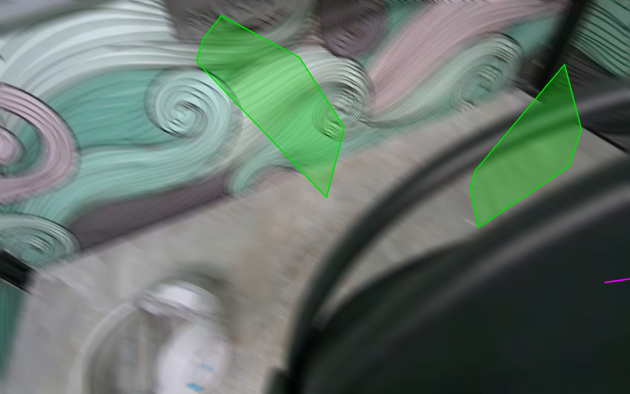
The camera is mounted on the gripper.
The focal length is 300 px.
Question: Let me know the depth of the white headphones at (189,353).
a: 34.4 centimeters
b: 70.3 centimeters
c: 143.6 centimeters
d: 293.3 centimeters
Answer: a

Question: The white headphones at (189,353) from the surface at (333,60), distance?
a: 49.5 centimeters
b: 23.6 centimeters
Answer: a

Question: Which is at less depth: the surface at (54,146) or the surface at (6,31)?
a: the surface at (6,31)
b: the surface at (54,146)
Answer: a

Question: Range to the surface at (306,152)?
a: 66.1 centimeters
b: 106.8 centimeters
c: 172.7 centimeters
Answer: a

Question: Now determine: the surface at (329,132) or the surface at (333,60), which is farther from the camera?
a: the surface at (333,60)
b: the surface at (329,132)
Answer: b

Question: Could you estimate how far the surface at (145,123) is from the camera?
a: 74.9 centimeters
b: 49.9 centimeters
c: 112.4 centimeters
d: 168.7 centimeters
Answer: b

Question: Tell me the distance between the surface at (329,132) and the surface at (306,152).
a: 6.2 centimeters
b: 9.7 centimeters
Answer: a

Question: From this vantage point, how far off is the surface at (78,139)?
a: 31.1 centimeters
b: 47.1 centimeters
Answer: b

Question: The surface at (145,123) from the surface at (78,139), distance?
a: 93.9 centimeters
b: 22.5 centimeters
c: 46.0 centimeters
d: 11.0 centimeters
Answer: d

